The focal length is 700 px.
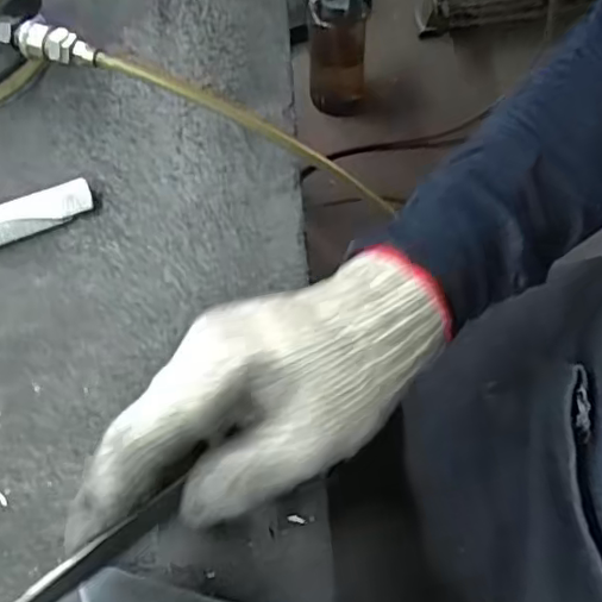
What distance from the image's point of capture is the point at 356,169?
1.38 metres

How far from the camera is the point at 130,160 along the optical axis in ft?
1.48

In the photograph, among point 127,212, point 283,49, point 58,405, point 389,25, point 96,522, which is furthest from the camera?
point 389,25

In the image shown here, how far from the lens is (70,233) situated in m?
0.42

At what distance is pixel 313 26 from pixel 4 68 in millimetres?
913

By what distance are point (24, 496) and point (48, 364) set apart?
0.07 meters

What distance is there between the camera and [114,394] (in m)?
0.38

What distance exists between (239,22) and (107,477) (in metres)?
0.36

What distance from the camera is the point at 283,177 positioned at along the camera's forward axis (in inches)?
17.32

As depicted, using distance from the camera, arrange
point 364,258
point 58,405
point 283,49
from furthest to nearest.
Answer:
point 283,49 → point 58,405 → point 364,258

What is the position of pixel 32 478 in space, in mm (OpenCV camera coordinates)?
(-136, 89, 363)

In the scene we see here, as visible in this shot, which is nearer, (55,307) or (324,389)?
(324,389)

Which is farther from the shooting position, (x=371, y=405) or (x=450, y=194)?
(x=450, y=194)

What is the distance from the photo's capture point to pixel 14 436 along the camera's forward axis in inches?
14.64

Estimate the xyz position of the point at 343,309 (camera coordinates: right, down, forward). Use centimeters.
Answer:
(1.8, 0.3, 30.1)

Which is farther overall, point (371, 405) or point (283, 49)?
point (283, 49)

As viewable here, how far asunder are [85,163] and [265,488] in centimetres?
26.0

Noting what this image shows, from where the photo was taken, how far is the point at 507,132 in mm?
365

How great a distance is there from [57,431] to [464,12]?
1.33 metres

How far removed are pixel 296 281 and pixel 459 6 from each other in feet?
3.98

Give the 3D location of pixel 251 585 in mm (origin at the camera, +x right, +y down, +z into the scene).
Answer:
(-23, 131, 338)

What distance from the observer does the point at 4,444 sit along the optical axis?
1.214 ft

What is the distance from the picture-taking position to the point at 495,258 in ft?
1.09
